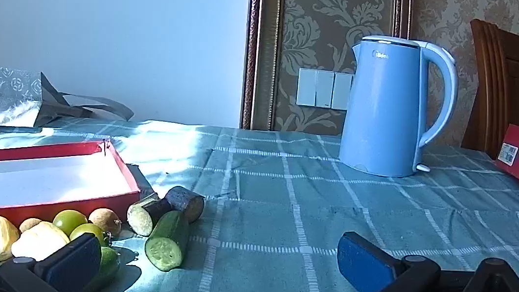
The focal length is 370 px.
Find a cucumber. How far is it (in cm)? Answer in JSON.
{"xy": [168, 243], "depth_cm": 29.6}
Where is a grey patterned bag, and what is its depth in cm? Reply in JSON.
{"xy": [2, 95], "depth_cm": 67.2}
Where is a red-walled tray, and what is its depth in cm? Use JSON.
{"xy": [18, 184], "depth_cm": 42.6}
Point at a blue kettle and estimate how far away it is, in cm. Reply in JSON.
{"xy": [385, 137], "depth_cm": 56.7}
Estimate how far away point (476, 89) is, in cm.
87.9
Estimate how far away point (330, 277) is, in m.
0.302
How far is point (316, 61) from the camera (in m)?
0.844
